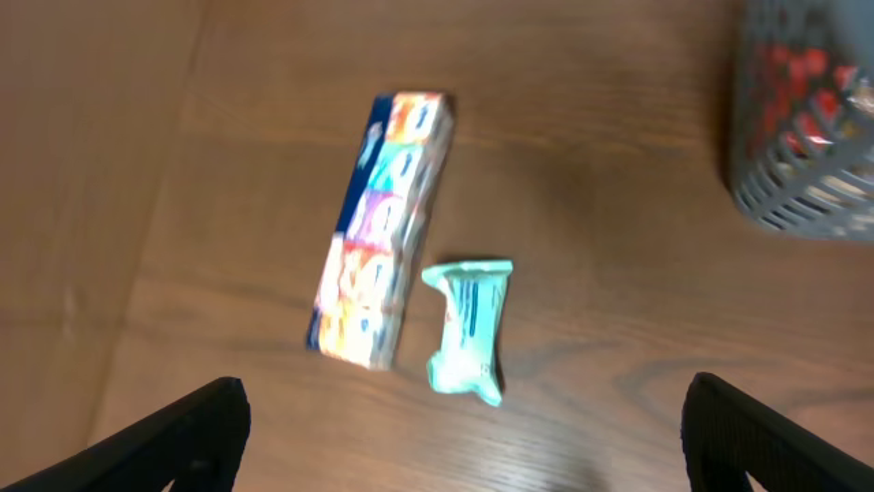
Lining my fingers up with the PanTree pouch at pixel [469, 280] takes a sideways move of 26 mm to the right.
The PanTree pouch at pixel [469, 280] lies at roughly 405 mm from the camera.
